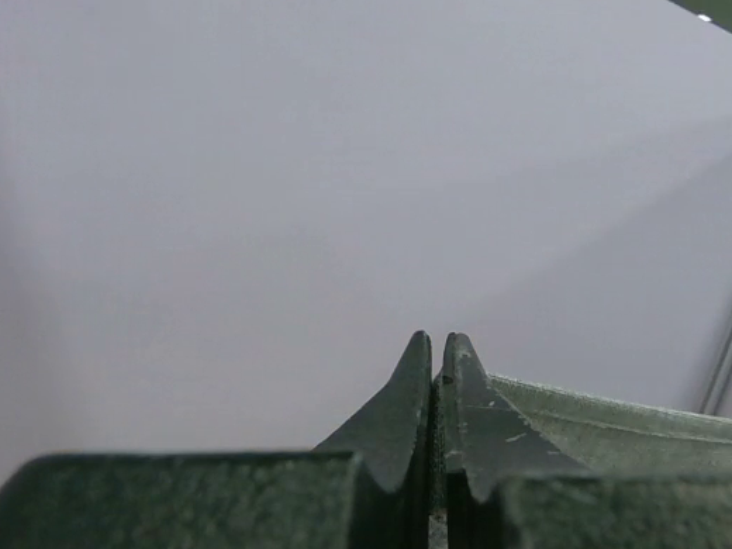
Prompt: i need the depth for the point at 525,82
In inches, please.
Response: That's 29.9 inches.

Prompt: Between the point at 461,87 and the point at 410,390, what's closest to the camera?
Response: The point at 410,390 is closer to the camera.

Prompt: depth from camera for the point at 477,19
In inches, please.
Response: 28.3 inches or so.

Prompt: How far is the point at 216,138 to the point at 477,19? In inches, please.
Response: That's roughly 13.3 inches.

